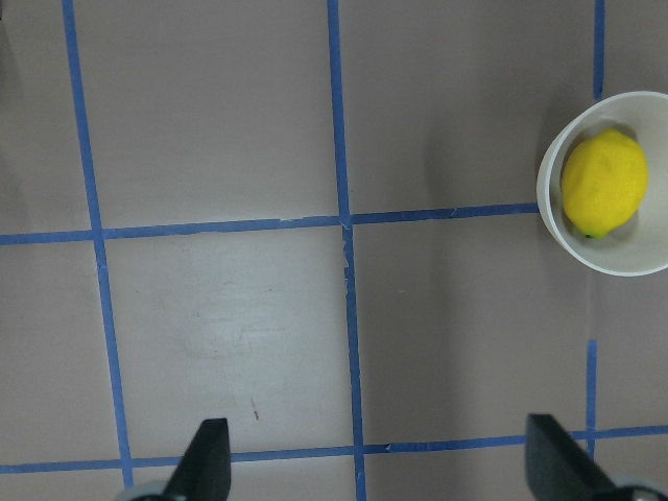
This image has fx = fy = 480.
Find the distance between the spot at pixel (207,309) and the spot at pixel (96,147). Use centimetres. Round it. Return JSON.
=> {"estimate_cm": 19}
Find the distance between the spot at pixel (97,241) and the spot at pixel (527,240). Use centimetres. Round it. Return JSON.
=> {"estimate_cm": 42}
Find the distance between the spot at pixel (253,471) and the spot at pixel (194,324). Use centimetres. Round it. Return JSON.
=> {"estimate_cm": 17}
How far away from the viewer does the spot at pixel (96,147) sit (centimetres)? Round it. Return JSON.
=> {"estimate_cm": 46}
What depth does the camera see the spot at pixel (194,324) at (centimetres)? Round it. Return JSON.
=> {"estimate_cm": 48}
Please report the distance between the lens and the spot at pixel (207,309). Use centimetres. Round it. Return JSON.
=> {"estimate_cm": 48}
